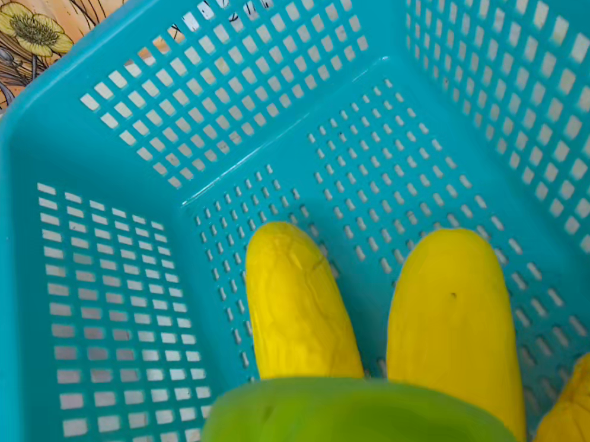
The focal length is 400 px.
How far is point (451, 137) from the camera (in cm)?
23.7
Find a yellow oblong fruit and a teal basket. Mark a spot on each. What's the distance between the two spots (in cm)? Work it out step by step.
Yellow oblong fruit: at (453, 355), depth: about 15.6 cm
Teal basket: at (397, 64), depth: about 26.9 cm
Difference in the image plane: about 15.7 cm
Depth difference = 26.9 - 15.6 = 11.3 cm
Distance = sqrt(difference in the image plane^2 + depth difference^2) = sqrt(15.7^2 + 11.3^2) = 19.3 cm
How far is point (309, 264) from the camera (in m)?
0.204
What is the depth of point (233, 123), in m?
0.273
